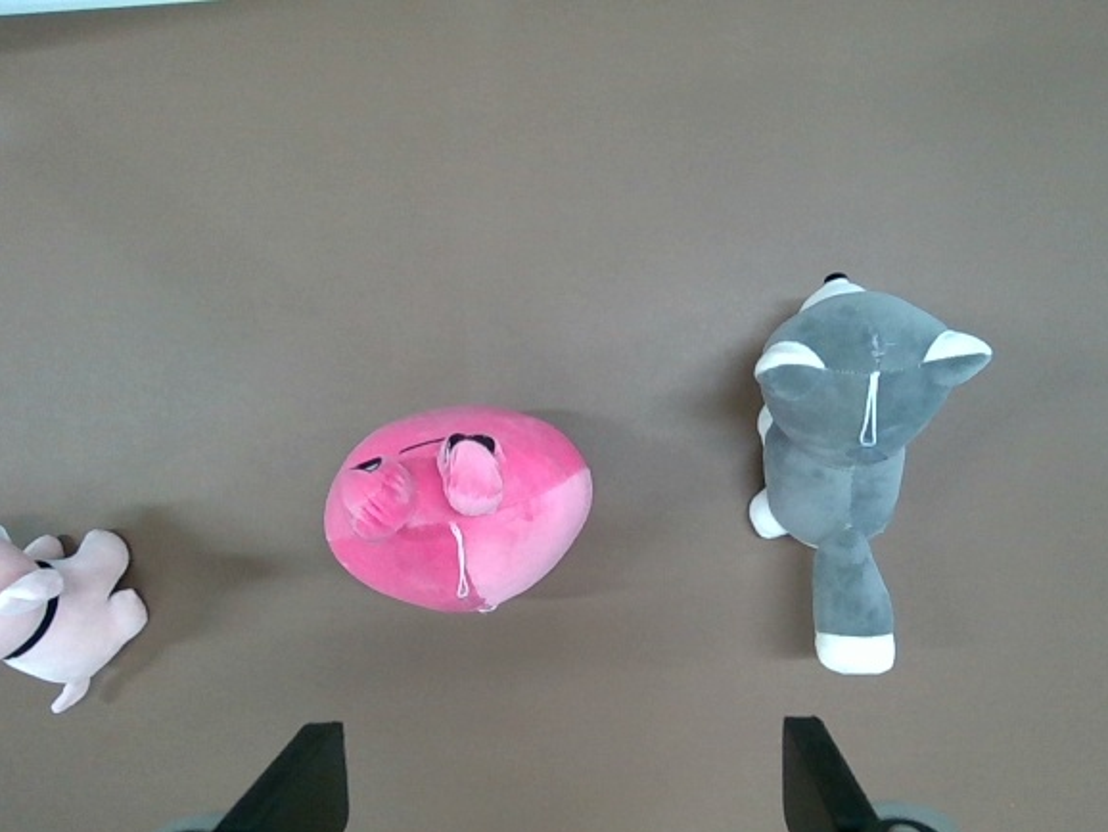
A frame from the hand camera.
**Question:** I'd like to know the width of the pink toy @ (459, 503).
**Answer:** 18 cm.

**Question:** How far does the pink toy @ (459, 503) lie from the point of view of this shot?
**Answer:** 43 cm.

